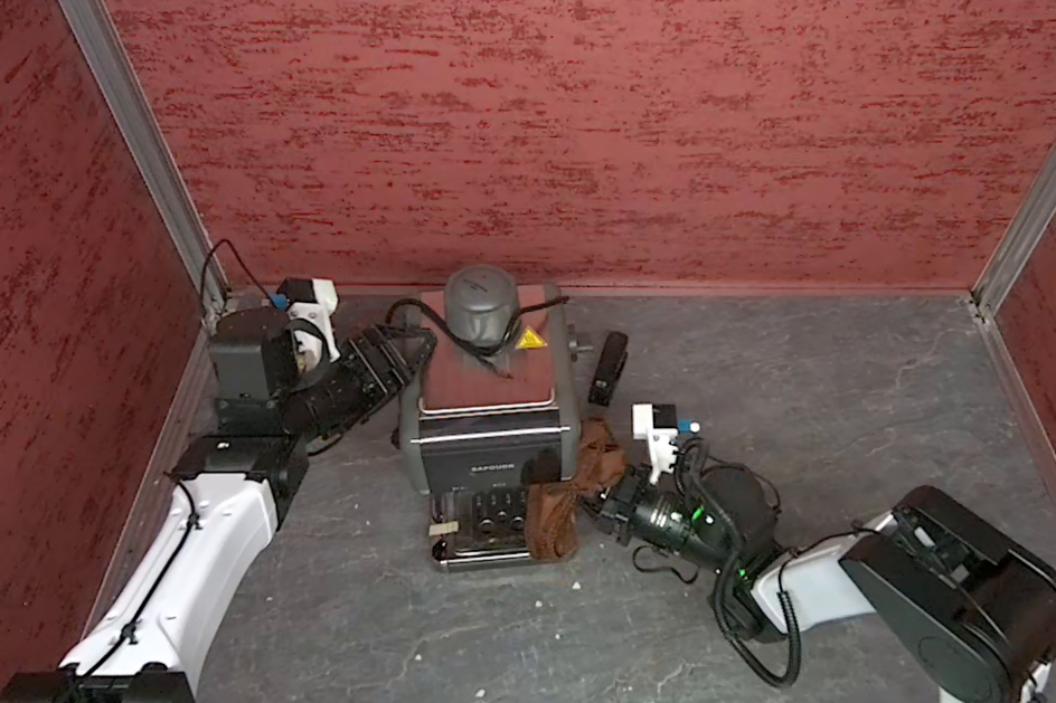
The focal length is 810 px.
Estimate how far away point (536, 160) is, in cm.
107.8
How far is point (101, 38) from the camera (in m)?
0.933
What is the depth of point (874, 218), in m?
1.157
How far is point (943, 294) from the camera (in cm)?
123.7
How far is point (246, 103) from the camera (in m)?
1.022
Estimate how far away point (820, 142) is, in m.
1.059
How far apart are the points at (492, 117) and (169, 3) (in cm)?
38.6
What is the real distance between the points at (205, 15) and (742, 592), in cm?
86.4
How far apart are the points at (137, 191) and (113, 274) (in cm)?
13.4
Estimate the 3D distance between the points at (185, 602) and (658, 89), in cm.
78.1
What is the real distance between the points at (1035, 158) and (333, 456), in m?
1.009
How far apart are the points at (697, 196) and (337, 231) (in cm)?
52.3
